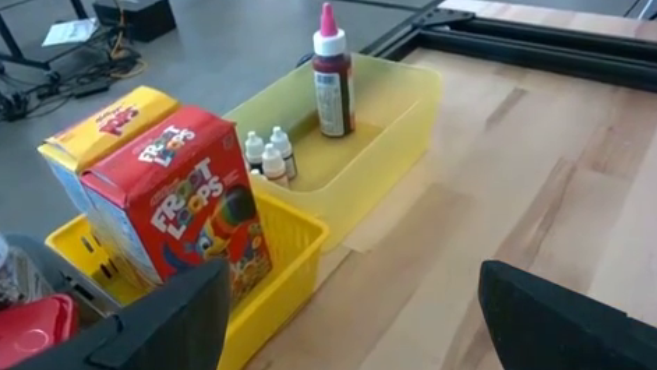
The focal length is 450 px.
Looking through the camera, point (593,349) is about 6.9 centimetres away.
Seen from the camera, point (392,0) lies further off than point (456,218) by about 279.5 centimetres.
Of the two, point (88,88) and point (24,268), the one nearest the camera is point (24,268).
